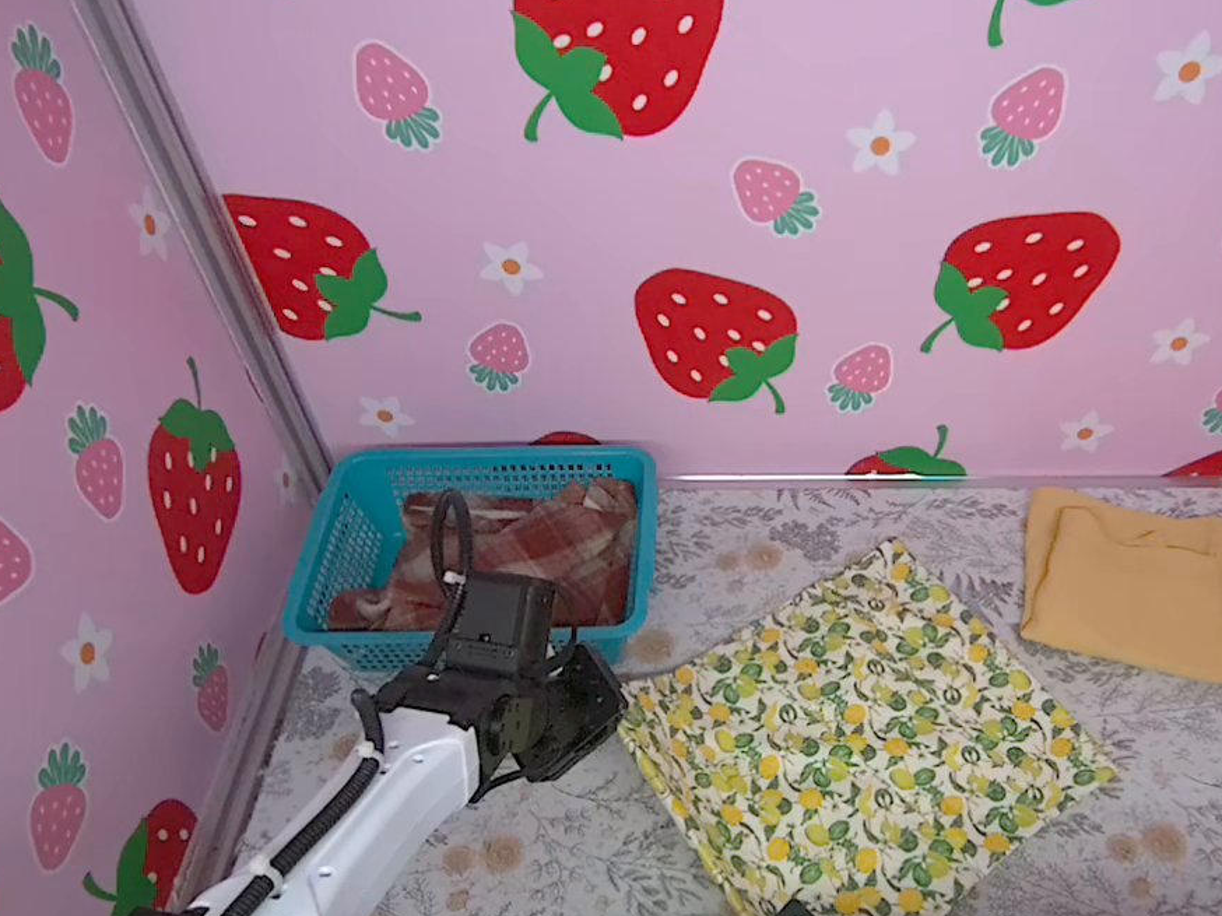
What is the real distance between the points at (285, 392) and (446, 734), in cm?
70.8
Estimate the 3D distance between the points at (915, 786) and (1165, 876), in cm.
23.7
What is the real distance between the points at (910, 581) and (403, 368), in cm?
61.4
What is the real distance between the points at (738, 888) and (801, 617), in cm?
32.8
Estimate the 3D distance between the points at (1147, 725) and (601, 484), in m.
0.631
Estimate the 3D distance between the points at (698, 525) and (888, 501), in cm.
23.2
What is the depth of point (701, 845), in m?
0.866
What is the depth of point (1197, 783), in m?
0.989
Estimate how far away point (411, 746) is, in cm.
57.6
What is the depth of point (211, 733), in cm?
103.2
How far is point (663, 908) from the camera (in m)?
0.907
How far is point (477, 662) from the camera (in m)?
0.686
